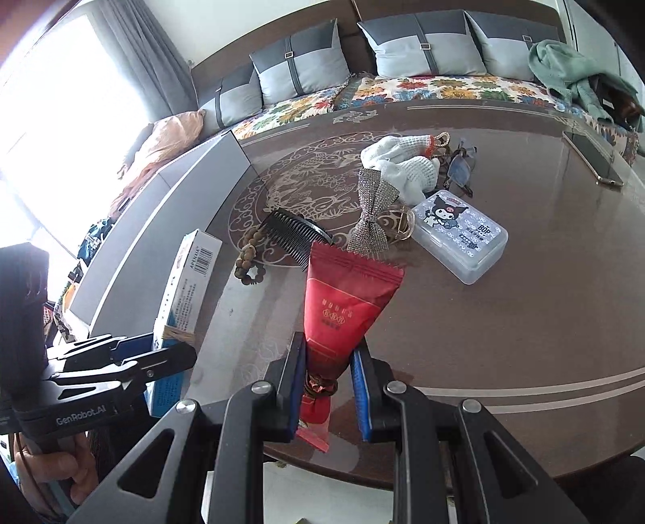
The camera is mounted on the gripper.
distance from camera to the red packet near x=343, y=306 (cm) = 10.2
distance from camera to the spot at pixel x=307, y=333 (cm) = 10.9
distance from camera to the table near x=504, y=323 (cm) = 16.5
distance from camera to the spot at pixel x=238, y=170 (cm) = 48.0
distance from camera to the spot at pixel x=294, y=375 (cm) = 8.5
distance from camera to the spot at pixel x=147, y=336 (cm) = 15.7
